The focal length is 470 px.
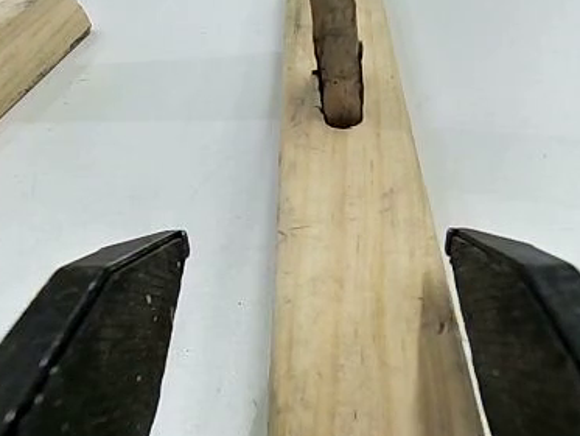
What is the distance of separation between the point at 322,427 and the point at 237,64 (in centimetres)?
15.4

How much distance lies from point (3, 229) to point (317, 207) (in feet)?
0.365

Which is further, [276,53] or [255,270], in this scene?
[276,53]

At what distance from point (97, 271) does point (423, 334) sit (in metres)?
0.058

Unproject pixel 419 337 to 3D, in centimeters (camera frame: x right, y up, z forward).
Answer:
(2.5, -2.3, 8.8)

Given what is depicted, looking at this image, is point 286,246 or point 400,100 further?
point 400,100

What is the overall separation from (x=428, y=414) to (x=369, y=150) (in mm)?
64

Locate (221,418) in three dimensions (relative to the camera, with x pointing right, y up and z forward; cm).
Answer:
(-1.5, -4.5, 10.9)

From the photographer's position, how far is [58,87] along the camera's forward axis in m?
0.208

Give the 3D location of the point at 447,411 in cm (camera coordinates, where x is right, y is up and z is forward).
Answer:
(2.7, -3.3, 7.9)

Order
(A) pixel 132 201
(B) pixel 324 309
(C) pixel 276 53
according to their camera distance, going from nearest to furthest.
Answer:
1. (B) pixel 324 309
2. (A) pixel 132 201
3. (C) pixel 276 53

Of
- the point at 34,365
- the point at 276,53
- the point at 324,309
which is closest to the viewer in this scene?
the point at 34,365

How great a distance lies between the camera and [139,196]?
0.516 feet

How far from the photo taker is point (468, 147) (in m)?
0.147

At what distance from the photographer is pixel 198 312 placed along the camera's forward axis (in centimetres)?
12.7

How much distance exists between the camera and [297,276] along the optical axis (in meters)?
0.098

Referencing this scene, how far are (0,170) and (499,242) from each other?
0.566ft

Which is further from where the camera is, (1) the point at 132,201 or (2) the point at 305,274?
(1) the point at 132,201

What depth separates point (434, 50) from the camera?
0.178 m

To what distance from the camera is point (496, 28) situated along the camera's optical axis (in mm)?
180

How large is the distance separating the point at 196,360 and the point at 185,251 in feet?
0.100

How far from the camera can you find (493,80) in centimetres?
16.3

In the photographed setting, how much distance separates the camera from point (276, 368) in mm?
89
